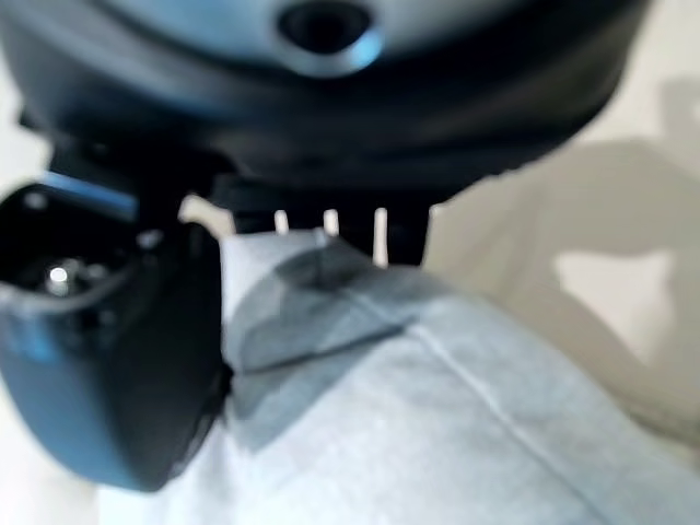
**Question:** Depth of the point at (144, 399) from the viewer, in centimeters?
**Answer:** Close to 6.4 centimeters.

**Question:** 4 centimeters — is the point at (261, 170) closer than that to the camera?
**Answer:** No

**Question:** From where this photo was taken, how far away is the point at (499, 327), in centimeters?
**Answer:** Its depth is about 9.3 centimeters.

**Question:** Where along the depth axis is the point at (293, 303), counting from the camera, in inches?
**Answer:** Somewhere near 3.7 inches.

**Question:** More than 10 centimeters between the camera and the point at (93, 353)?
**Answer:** No

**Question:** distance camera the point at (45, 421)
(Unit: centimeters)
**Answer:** The camera is 5.9 centimeters from the point at (45, 421).

